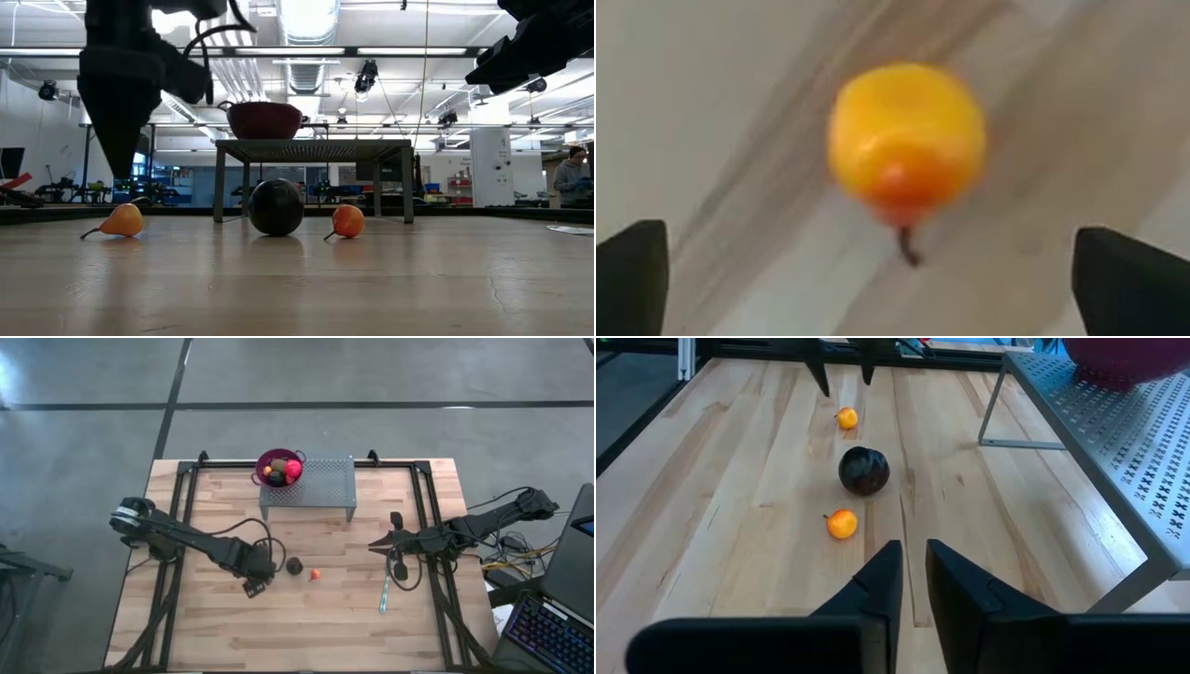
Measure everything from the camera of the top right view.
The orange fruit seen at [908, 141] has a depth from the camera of 12.7 centimeters.
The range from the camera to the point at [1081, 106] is 15.8 centimeters.
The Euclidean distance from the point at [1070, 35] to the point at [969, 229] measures 4.8 centimeters.
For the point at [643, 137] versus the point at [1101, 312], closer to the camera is the point at [1101, 312].
